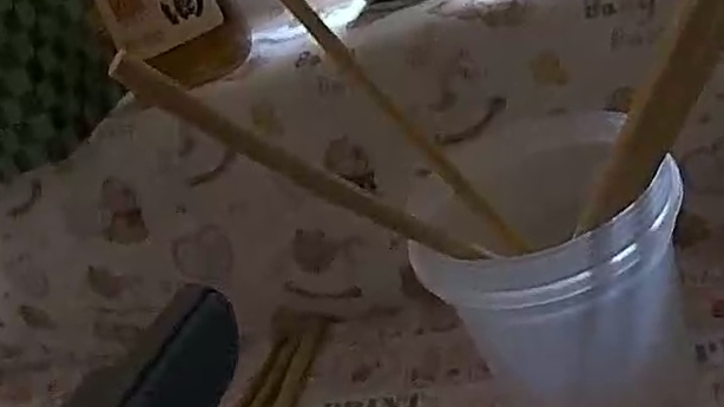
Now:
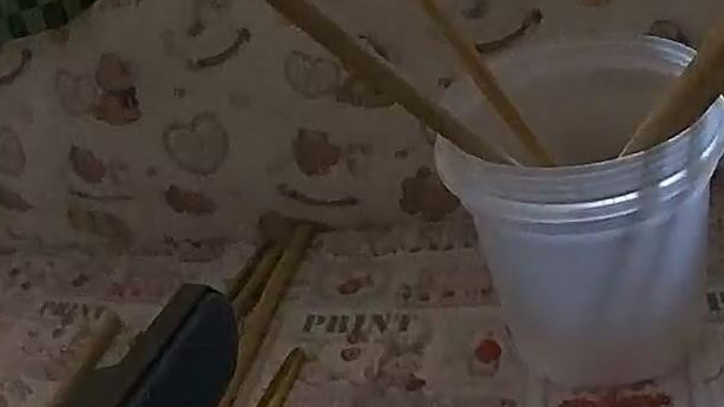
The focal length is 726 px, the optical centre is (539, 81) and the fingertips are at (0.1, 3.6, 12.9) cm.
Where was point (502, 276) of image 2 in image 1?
[490, 356]
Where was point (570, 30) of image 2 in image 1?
[532, 112]
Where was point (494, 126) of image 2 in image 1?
[462, 218]
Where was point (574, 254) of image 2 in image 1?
[547, 331]
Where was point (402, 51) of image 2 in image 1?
[376, 150]
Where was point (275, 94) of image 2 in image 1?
[269, 201]
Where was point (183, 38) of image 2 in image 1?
[177, 158]
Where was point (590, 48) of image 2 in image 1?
[552, 128]
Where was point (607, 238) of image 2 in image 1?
[572, 315]
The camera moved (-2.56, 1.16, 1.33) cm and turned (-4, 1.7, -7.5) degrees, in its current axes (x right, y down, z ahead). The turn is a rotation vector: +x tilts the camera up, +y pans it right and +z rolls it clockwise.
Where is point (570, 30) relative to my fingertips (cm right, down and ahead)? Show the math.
In image 1: (532, 112)
Lens distortion: small
Without the rotation = (532, 112) rotated by (4, -1.7, 7.5) degrees = (510, 59)
Parallax in x = 510 - 570 = -60 px
Pixels from centre = 510 - 539 = -29 px
Depth = (focal length * move right - pixels from centre * move ahead) / parallax = (726 * (-2.56) - (-29) * 1.33) / (-60) = (-1858.56 - (-38.57)) / (-60) = -1819.99 / (-60) = 30.3 cm
Right of the camera = (x - centre x) * depth / focal length = (570 - 539) * 30.3 / 726 = 1.3 cm
Down from the camera = (y - centre y) * depth / focal length = (30 - 81) * 30.3 / 726 = -2.1 cm
Offset = (right, down, depth) - fingertips = (1.3, -2.1, 30.3) - (0.1, 3.6, 12.9) = (1.2, -5.7, 17.4) cm
Is that point where the fingertips would close? no
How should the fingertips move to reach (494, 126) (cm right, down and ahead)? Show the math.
In image 1: (462, 218)
Lens distortion: small
Without the rotation = (462, 218) rotated by (4, -1.7, 7.5) degrees = (427, 154)
Parallax in x = 427 - 494 = -67 px
Pixels from centre = 427 - 539 = -112 px
Depth = (focal length * move right - pixels from centre * move ahead) / parallax = (726 * (-2.56) - (-112) * 1.33) / (-67) = (-1858.56 - (-148.96)) / (-67) = -1709.6 / (-67) = 25.5 cm
Right of the camera = (x - centre x) * depth / focal length = (494 - 539) * 25.5 / 726 = -1.6 cm
Down from the camera = (y - centre y) * depth / focal length = (126 - 81) * 25.5 / 726 = 1.6 cm
Offset = (right, down, depth) - fingertips = (-1.6, 1.6, 25.5) - (0.1, 3.6, 12.9) = (-1.7, -2.0, 12.6) cm
Is that point where the fingertips would close? no
